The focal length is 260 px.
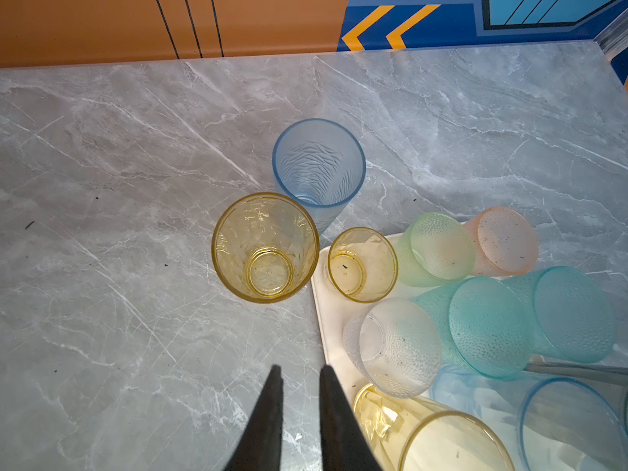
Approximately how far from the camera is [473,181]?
0.421 m

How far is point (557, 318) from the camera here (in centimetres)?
24.8

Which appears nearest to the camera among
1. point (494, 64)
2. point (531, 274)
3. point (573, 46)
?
point (531, 274)

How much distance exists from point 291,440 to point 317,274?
0.173 m

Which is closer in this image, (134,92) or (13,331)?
(13,331)

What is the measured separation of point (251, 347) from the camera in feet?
1.022

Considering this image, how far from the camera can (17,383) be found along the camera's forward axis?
26.9 cm

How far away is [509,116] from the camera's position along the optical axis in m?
0.468

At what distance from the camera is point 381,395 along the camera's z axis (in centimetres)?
25.7

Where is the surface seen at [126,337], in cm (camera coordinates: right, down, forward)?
(-21.6, 10.9, 29.5)

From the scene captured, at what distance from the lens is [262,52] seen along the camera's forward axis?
17.68 inches

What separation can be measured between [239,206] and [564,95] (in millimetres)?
630

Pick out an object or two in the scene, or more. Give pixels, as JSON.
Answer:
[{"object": "yellow glass", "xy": [265, 246]}, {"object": "blue glass", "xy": [318, 163]}]

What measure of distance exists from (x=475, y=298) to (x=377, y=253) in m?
0.103

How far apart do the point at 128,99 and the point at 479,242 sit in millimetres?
500

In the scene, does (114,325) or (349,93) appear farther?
(349,93)

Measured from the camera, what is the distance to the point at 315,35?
446mm

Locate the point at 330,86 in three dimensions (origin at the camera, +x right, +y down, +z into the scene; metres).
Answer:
(0.026, -0.229, 0.432)
